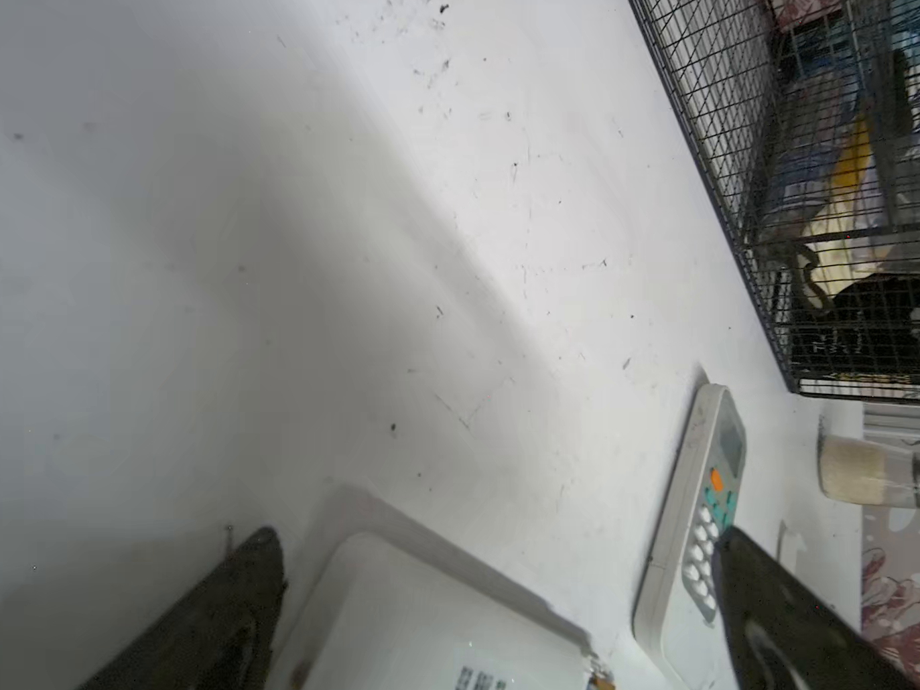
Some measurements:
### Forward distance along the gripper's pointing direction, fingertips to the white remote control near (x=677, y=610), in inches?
It's 2.1 in.

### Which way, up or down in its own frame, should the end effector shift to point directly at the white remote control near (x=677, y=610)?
It's down in the gripper's frame.

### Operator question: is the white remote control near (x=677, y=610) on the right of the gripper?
Yes.

